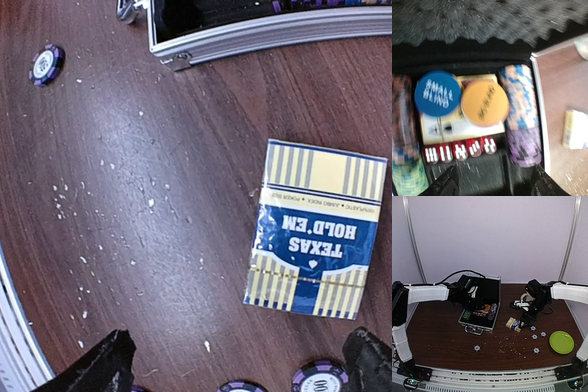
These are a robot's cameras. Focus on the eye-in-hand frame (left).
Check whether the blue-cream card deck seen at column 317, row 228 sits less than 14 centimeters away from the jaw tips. yes
